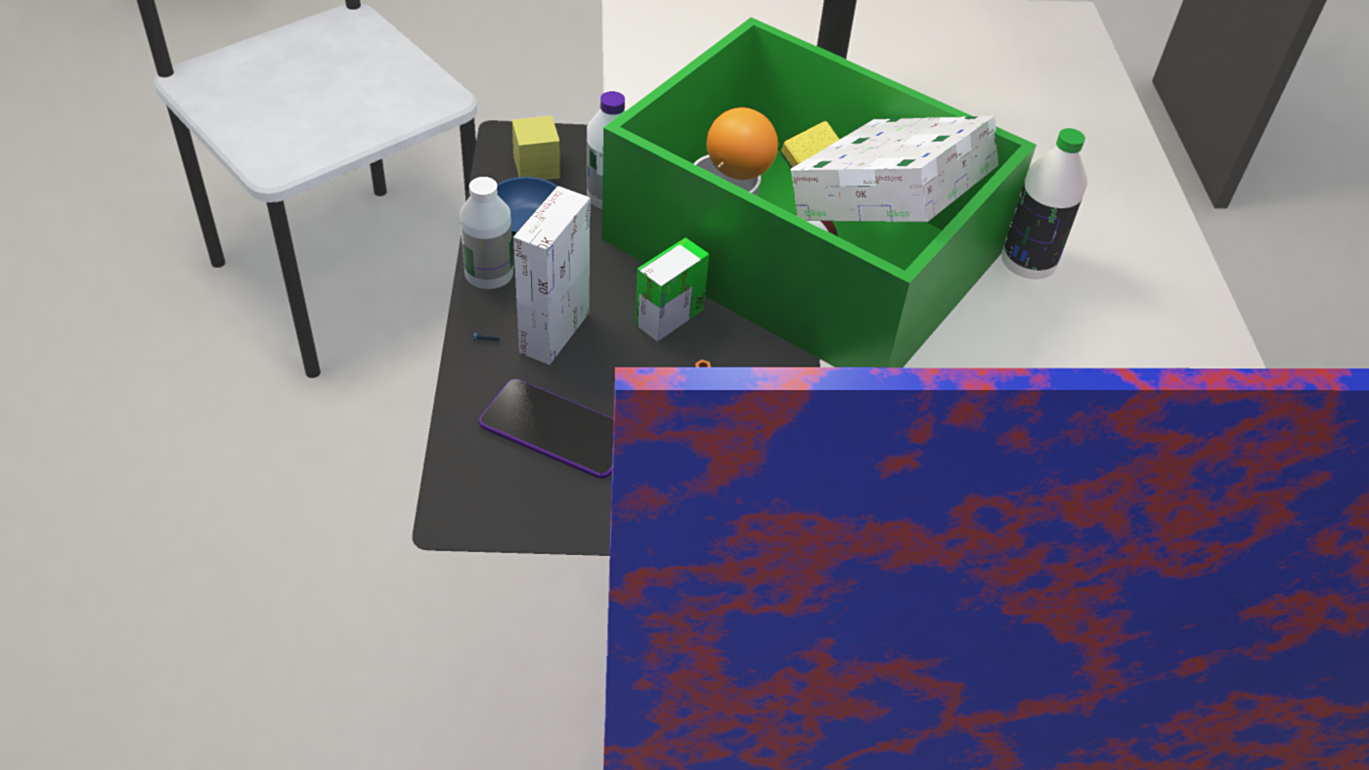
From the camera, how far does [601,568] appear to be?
88.07 inches

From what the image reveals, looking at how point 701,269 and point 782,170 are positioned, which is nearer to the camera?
point 701,269

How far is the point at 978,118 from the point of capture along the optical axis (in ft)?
4.99

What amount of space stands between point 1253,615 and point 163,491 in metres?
1.83

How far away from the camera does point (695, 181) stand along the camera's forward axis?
144.9 cm

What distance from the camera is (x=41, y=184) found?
2805 millimetres

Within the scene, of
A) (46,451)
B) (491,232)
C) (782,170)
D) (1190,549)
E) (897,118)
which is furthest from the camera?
(46,451)

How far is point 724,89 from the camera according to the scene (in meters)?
1.66

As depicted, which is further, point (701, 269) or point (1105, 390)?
point (701, 269)

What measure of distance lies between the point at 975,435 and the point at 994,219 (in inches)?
26.74

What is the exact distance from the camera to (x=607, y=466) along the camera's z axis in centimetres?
136.8

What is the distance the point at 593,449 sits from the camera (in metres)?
1.38

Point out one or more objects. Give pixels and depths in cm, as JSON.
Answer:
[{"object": "bottle", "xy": [1046, 209], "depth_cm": 153.5}]

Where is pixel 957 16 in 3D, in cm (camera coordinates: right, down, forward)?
(41.8, -56.4, 200.4)

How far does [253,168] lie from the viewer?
2.17 m

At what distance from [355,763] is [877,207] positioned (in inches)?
46.55

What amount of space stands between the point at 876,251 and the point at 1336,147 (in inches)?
82.21

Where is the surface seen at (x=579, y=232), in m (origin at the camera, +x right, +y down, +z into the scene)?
(-0.113, -0.164, 1.406)
